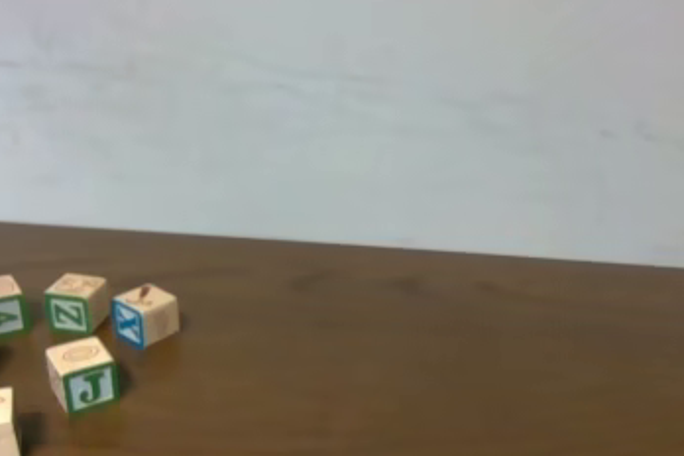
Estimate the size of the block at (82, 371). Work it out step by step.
True span ≈ 4.0 cm
Edges: (75, 340), (91, 407)
Apparent span = √((91 - 75)² + (407 - 340)²) = 69 px
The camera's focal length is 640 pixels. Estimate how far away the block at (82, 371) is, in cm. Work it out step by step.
Depth = focal length × true span / apparent span = 640 × 4.0 / 69 = 37.1 cm
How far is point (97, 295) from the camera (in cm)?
43.3
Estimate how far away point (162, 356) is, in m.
0.422
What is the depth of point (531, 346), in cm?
49.2
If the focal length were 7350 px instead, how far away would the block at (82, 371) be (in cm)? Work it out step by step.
Depth = focal length × true span / apparent span = 7350 × 4.0 / 69 = 426.1 cm
